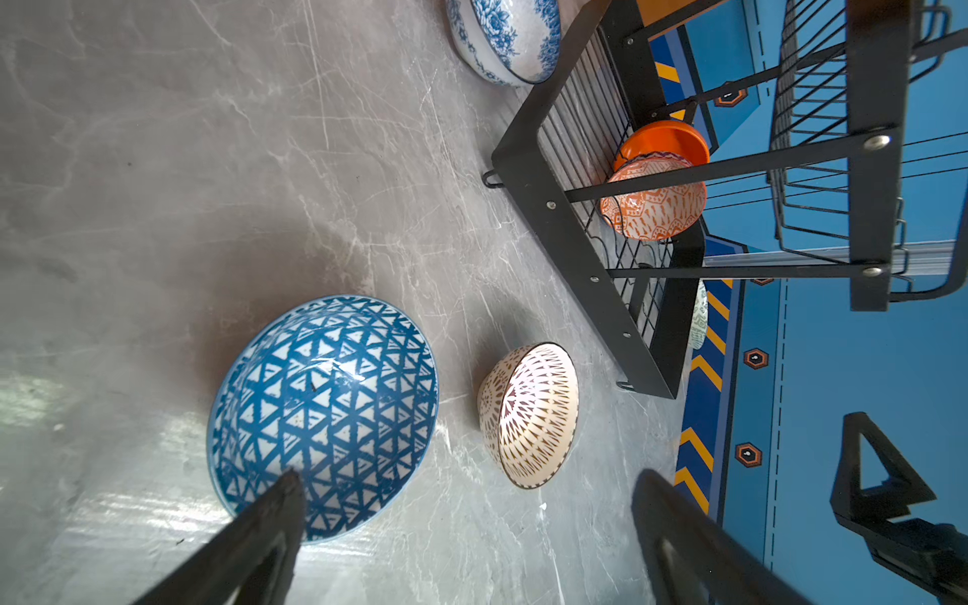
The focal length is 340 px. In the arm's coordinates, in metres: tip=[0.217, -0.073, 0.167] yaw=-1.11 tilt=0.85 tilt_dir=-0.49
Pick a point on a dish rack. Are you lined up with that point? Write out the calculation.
Dish rack: at (855, 47)
Spot straight below the gripper: (298, 386)
Gap right in the picture ≈ 0.164 m
Gap up in the picture ≈ 0.153 m
Picture right, in the arm's axes = (cos(yaw), sin(yaw)) = (cos(-1.11), sin(-1.11)) = (0.445, -0.896)
Picture up, in the arm's axes = (-sin(yaw), cos(yaw)) = (0.896, 0.445)
Move = gap right × picture right + gap up × picture up = 0.164 × (0.445, -0.896) + 0.153 × (0.896, 0.445) = (0.210, -0.079) m
Goal = tip + move = (0.217, -0.073) + (0.210, -0.079) = (0.427, -0.152) m
Length of the move = √(0.210² + (-0.079)²) = 0.224 m
Lined up (within 0.02 m)? 0.224 ≥ 0.02, so no
